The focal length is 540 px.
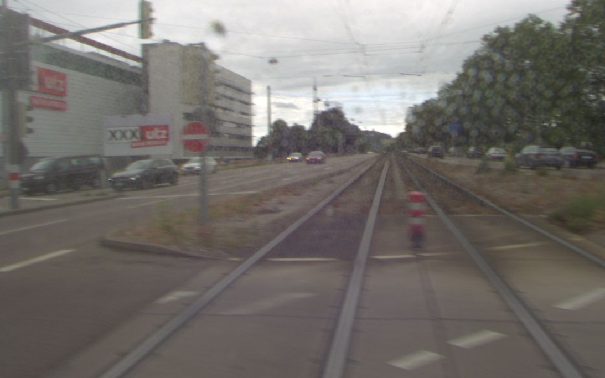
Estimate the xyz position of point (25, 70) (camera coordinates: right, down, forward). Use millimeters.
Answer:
(-9199, -3813, 18018)

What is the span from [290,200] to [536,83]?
5147cm

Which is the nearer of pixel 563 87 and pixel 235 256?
pixel 235 256

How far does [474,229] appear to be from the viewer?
9.99 meters

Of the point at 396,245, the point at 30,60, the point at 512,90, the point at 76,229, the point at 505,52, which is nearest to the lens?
the point at 396,245

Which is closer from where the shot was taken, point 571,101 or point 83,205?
point 83,205

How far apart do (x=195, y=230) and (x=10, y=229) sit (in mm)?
5418

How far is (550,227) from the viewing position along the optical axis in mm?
10059

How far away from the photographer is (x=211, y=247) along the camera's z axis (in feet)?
27.4

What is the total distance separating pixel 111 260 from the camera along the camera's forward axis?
7.74 metres

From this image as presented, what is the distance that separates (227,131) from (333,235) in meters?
2.90

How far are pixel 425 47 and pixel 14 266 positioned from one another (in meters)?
25.0

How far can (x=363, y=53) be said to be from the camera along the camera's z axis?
98.4 feet

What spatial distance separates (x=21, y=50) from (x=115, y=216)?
788 centimetres

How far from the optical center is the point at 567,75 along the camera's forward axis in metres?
44.9

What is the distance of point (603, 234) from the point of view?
885 cm

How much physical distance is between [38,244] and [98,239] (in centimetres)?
97

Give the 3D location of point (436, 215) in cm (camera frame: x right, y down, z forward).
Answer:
(300, 57, 1218)

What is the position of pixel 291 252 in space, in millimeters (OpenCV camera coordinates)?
(-151, 893, 8075)

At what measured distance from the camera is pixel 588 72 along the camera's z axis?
4198 cm

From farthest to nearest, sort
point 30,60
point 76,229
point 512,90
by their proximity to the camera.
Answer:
1. point 512,90
2. point 30,60
3. point 76,229

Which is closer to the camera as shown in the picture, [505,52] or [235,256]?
[235,256]

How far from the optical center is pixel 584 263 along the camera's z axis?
273 inches
